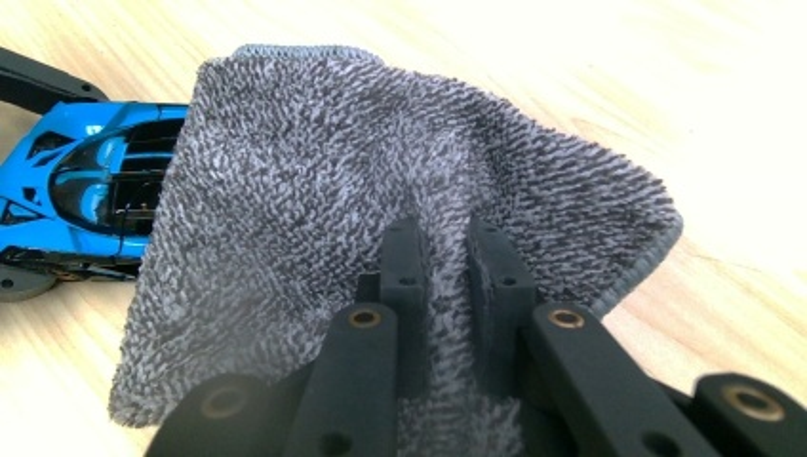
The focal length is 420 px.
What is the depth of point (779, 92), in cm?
18.7
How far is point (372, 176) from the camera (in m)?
0.12
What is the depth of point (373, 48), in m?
0.20
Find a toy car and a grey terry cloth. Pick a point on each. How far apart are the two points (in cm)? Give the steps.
Toy car: pixel (82, 170), depth ≈ 14.4 cm
Grey terry cloth: pixel (334, 145), depth ≈ 11.6 cm
Offset in the image plane ≈ 9.3 cm
Depth offset = 14.4 - 11.6 = 2.8 cm
Straight-line distance = √(offset in the image plane² + depth offset²) = √(9.3² + 2.8²) = 9.7 cm
